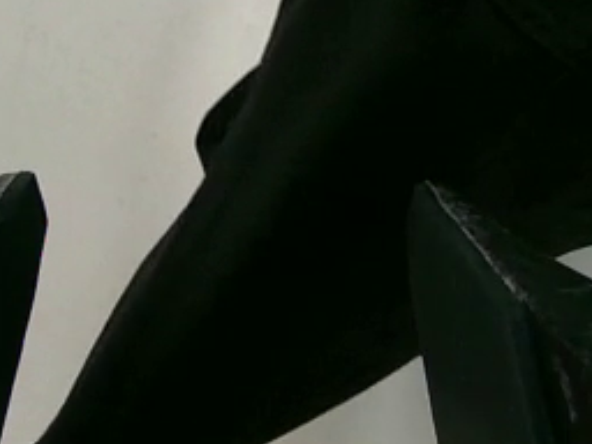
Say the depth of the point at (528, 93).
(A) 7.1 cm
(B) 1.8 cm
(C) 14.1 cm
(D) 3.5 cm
(C) 14.1 cm

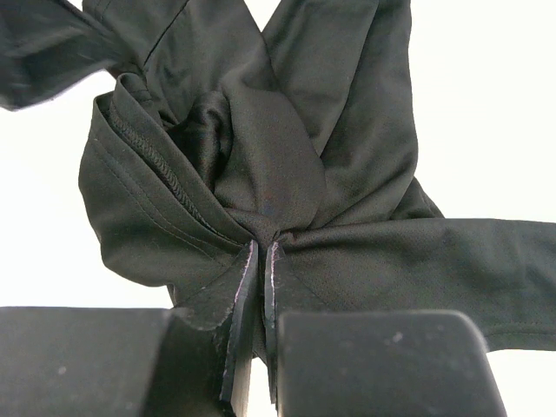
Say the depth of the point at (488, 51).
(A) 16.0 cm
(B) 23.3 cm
(B) 23.3 cm

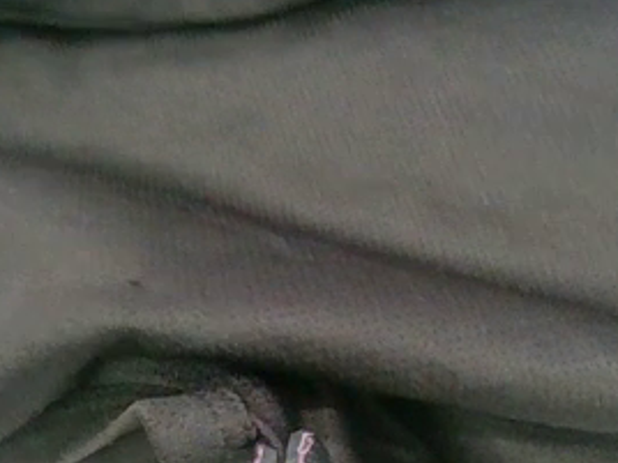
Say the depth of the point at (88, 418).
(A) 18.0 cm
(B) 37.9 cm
(A) 18.0 cm

